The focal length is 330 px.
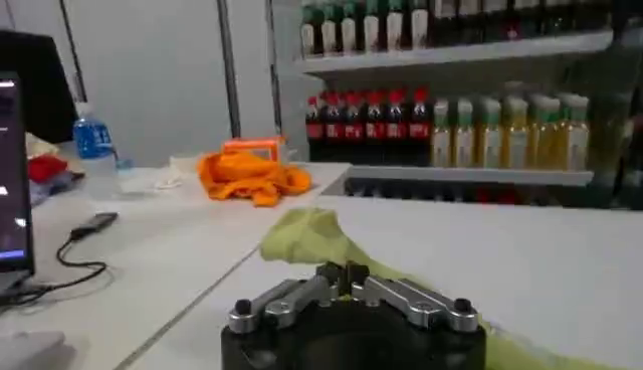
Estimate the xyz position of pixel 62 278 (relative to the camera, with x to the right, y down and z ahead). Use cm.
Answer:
(-31.8, 10.9, 40.2)

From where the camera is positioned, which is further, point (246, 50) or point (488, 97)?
point (246, 50)

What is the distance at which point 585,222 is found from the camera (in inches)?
18.31

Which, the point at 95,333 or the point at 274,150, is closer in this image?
the point at 95,333

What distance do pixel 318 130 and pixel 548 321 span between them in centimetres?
97.4

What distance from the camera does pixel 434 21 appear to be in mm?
1015

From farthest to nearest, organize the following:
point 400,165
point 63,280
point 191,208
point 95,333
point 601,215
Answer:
1. point 400,165
2. point 191,208
3. point 601,215
4. point 63,280
5. point 95,333

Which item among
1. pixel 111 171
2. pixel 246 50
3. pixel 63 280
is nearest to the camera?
pixel 63 280

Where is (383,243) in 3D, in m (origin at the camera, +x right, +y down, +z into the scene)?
(0.080, 0.072, 0.438)

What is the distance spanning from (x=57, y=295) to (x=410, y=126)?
0.975 metres

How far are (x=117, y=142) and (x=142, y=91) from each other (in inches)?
16.93

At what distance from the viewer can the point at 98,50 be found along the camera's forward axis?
2.129 metres

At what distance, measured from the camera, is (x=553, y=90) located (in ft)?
3.837

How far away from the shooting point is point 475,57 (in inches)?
37.77

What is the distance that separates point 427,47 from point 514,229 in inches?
29.94

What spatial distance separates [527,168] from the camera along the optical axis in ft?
3.263

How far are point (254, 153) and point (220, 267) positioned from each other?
0.444 metres

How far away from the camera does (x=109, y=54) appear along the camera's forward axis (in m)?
2.115

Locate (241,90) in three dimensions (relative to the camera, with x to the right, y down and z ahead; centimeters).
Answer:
(-47.3, -57.4, 194.0)

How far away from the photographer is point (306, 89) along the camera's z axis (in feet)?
5.104

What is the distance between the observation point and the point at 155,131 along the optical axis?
85.52 inches

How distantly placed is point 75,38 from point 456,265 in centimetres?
272.3

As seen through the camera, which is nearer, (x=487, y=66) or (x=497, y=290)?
(x=497, y=290)
